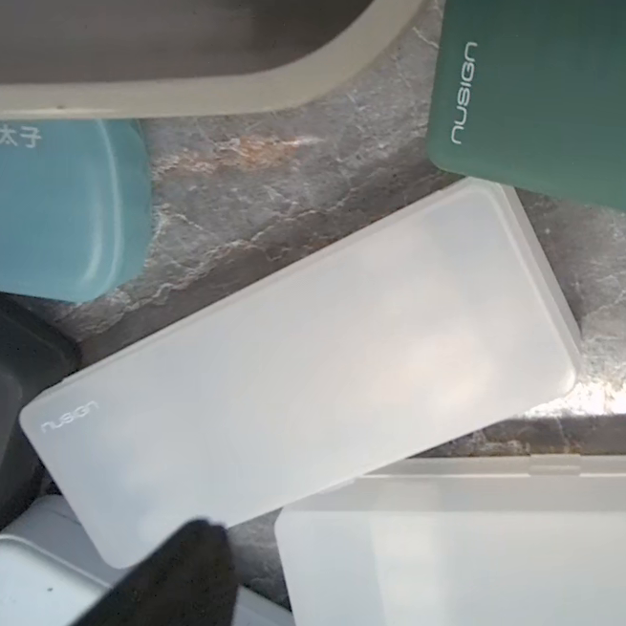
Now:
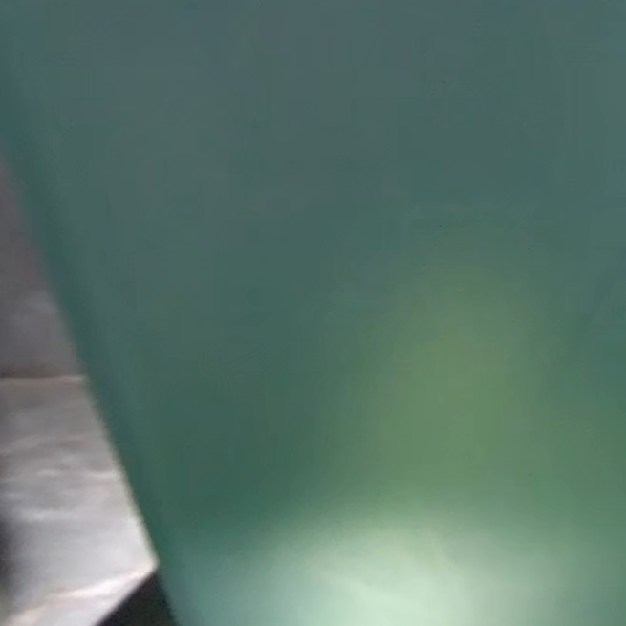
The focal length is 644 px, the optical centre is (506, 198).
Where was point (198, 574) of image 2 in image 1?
moved
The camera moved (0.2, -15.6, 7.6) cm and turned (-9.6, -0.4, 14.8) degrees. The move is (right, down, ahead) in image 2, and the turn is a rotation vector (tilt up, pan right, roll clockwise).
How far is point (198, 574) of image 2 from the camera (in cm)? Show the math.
In image 1: it moved, so can't triangulate
Depth ~ 6.9 cm
